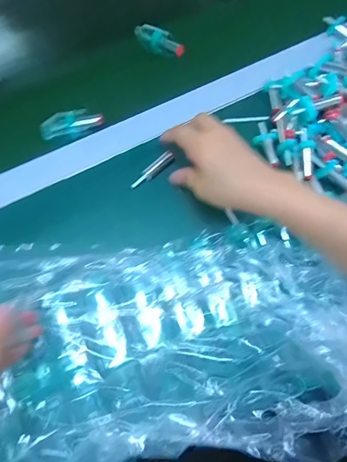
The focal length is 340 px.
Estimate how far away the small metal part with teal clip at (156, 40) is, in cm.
45.9
